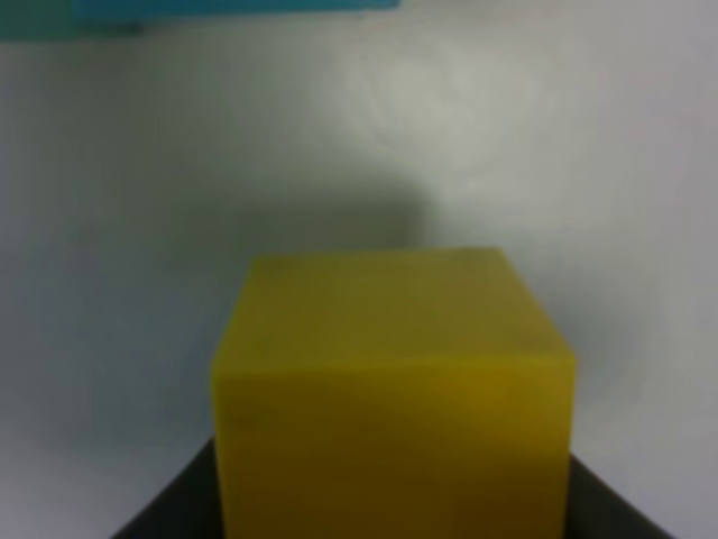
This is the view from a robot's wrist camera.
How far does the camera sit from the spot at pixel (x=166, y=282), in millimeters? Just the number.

136

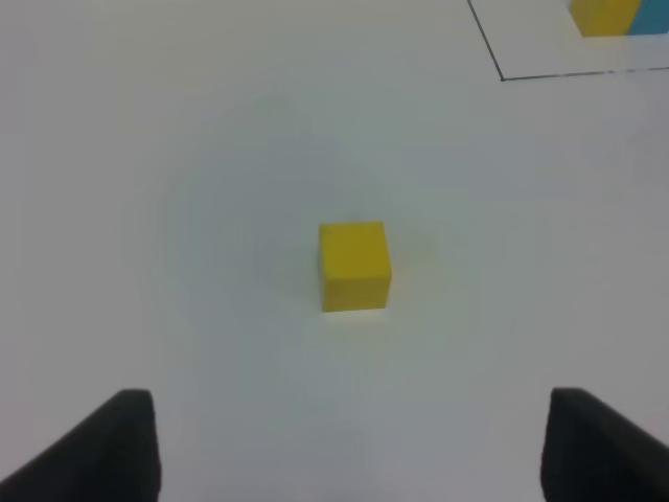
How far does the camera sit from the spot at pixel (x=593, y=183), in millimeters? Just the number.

459

